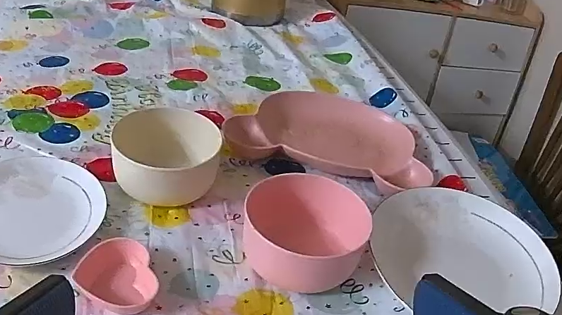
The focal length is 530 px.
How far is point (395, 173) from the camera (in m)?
0.592
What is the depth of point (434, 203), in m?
0.540
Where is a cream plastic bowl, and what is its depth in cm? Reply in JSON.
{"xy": [166, 152], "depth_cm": 58.2}
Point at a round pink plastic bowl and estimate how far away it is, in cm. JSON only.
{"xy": [307, 229], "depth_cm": 51.5}
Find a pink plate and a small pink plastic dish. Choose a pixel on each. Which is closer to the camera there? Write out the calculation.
Pink plate: at (330, 133), depth ≈ 67.3 cm
Small pink plastic dish: at (115, 276), depth ≈ 43.8 cm
Compare the depths: 43.8 < 67.3
Closer: small pink plastic dish
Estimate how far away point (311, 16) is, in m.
1.015
